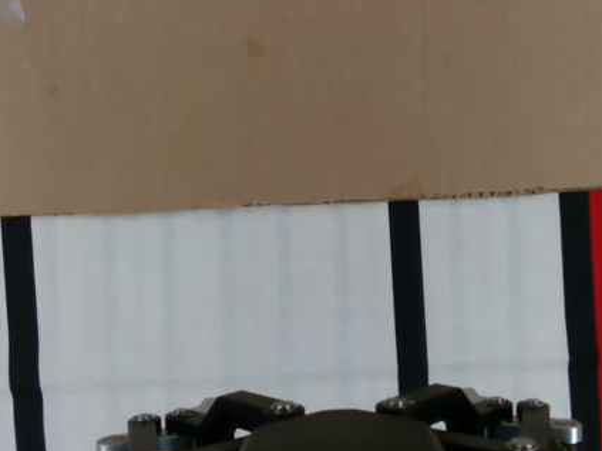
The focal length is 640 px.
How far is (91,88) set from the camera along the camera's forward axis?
17.65 inches

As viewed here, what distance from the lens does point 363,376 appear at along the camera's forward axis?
0.442 m

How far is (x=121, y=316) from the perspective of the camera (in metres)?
0.451

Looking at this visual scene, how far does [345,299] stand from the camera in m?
0.442

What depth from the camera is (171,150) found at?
44.6 centimetres

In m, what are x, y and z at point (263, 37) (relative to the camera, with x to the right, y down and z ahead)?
(-0.025, -0.128, 0.441)

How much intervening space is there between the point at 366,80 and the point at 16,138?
24.1 cm

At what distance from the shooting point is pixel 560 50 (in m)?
0.430

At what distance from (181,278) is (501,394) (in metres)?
0.235

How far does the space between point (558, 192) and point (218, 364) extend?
26.3 centimetres

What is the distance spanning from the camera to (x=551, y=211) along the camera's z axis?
43.3cm

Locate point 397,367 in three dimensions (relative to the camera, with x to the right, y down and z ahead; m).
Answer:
(0.067, 0.099, 0.441)

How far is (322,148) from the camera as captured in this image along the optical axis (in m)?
0.440

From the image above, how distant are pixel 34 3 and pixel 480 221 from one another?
0.336 meters

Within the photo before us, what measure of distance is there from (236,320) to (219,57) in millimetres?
180

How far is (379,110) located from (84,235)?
219mm

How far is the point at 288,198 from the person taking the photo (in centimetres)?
44.1

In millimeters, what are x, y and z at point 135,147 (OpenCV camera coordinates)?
(-112, -53, 447)
